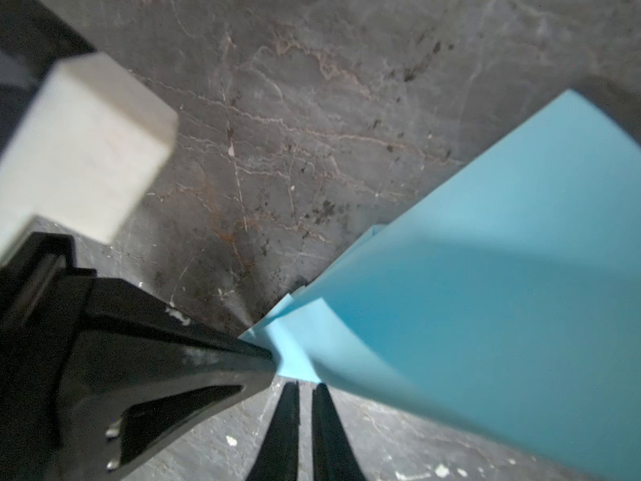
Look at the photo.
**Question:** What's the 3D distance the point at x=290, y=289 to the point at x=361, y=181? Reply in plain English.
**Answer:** Around 0.06 metres.

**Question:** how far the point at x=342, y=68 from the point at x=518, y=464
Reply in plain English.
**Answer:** About 0.15 metres, straight-line.

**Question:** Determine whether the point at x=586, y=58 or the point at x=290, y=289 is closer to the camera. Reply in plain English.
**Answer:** The point at x=586, y=58 is nearer the lens.

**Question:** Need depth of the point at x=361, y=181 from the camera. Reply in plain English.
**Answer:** The depth is 0.11 metres.

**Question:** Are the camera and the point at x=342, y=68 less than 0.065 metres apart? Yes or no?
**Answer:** no

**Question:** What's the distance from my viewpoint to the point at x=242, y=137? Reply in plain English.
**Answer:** It's about 0.12 metres away.

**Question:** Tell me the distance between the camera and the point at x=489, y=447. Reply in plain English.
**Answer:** I'd say 0.10 metres.

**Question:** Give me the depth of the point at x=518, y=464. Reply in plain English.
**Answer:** Somewhere near 0.10 metres.

